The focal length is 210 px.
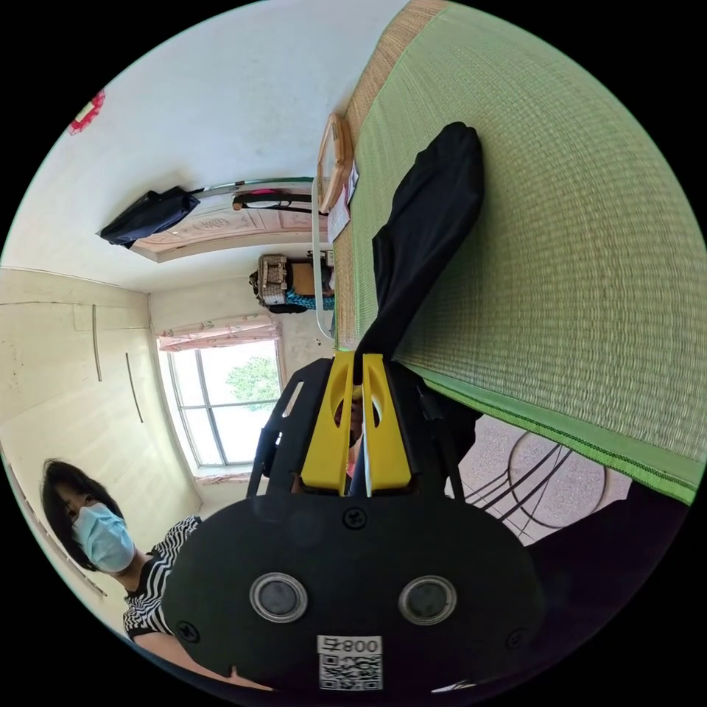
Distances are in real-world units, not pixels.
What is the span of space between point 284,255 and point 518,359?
2.927 m

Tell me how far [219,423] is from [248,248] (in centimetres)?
340.1

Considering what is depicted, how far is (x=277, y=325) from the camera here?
10.914 ft

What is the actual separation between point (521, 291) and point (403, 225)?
0.958 feet

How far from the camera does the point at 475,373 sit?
25.7 centimetres

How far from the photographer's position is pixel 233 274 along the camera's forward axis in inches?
113.85

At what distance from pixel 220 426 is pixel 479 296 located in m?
4.733

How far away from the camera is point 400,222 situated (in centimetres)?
37.9

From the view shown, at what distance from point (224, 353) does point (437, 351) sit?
12.970ft

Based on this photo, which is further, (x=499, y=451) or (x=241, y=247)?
(x=241, y=247)

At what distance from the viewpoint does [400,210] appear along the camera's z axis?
364mm

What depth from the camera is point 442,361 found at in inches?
12.96

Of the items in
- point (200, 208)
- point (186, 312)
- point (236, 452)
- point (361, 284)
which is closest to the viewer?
point (361, 284)

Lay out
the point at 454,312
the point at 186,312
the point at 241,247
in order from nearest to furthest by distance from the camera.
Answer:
the point at 454,312 < the point at 241,247 < the point at 186,312

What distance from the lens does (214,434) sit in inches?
141.73

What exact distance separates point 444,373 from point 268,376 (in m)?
3.783

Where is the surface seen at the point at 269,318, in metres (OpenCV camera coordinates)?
(-1.466, -0.688, 3.268)

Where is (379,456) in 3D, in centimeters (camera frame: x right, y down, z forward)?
(0.8, 3.4, 6.8)

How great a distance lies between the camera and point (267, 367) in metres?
3.610

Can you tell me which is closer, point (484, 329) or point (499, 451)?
point (484, 329)

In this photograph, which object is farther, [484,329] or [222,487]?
[222,487]

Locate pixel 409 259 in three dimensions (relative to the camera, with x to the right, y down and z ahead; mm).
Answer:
(103, -193, 367)

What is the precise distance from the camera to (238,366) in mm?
3470
